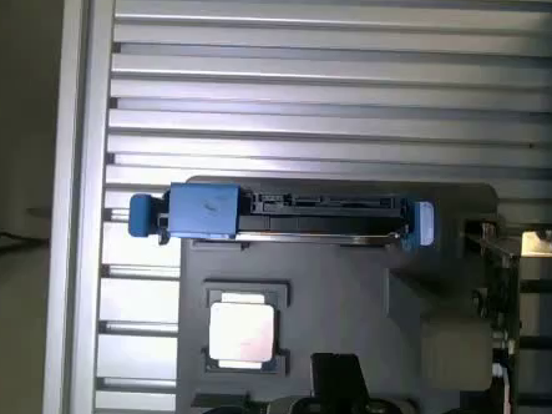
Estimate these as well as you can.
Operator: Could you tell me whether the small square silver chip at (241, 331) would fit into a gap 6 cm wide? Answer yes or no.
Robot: Yes.
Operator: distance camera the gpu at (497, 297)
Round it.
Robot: The gpu at (497, 297) sits about 28 cm away.
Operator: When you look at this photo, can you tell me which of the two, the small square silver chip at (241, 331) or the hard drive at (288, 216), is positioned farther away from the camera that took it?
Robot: The small square silver chip, I'd say.
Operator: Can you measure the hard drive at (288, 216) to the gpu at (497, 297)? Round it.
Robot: roughly 15 cm
